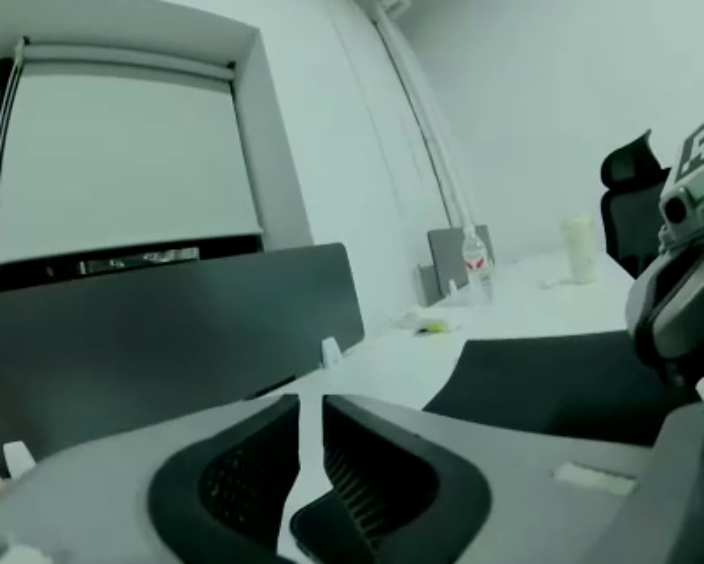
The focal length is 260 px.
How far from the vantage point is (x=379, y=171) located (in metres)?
0.976

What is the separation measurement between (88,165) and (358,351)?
2.598 ft

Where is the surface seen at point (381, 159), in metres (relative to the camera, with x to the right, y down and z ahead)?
(0.129, -0.487, 1.004)

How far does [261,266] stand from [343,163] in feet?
1.720

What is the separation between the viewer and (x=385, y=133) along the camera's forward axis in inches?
42.46

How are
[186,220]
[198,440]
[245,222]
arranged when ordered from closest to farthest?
[198,440] < [186,220] < [245,222]

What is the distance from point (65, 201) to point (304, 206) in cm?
58.4

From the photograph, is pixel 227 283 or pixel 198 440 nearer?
pixel 198 440

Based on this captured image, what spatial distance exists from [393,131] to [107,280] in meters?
1.263

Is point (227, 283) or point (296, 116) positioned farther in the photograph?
point (296, 116)

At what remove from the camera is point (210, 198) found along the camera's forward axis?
643mm

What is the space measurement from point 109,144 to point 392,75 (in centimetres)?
153.1

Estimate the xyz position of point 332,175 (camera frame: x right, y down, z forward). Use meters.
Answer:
(-0.052, -0.321, 0.755)

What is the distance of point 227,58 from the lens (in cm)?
64.5

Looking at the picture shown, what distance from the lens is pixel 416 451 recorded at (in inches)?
2.56

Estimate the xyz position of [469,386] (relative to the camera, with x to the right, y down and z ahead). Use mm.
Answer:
(159, 140, 338)

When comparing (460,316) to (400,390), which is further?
(460,316)

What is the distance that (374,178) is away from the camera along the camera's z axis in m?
0.932

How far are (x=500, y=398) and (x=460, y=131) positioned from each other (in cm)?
185.5

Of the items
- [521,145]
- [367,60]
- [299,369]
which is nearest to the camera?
[299,369]

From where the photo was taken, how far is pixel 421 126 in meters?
1.437

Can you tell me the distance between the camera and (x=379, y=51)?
1.317 m

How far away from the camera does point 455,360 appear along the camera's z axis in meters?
0.449
